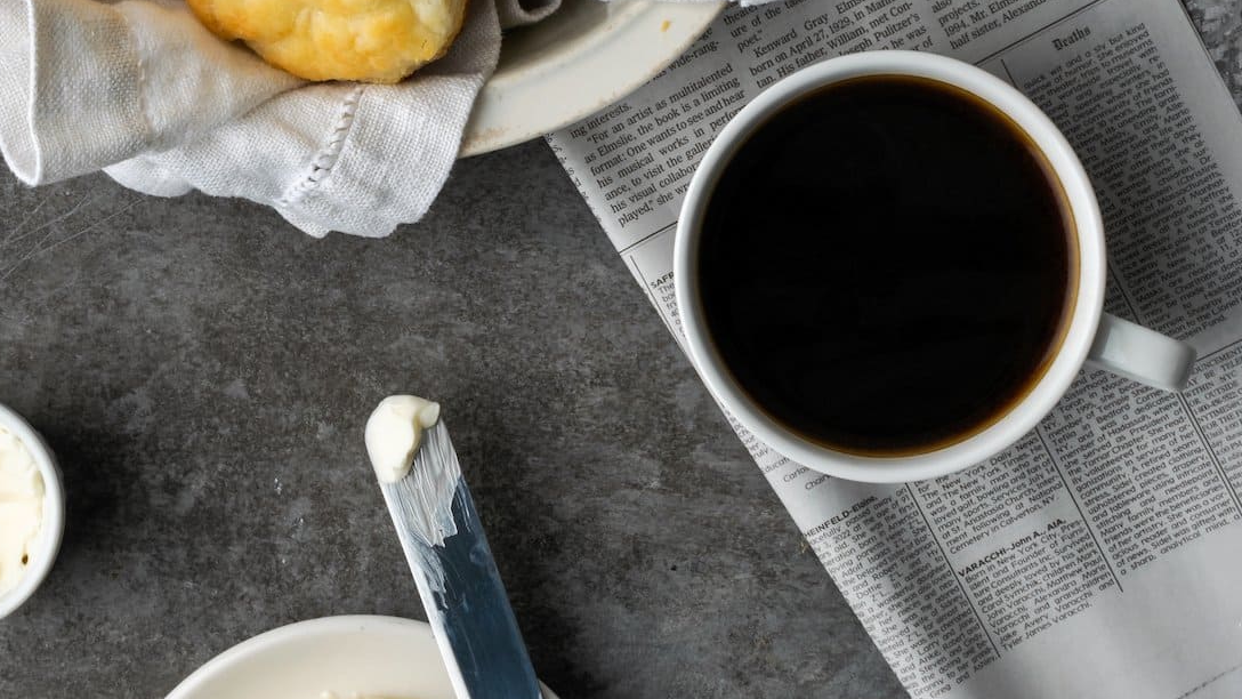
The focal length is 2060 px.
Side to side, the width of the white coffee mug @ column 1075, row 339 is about 8.7cm.
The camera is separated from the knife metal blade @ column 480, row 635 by 47.2cm.
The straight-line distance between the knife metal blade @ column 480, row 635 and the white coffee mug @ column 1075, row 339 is 14.9cm.
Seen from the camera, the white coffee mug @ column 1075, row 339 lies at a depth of 42.5cm.
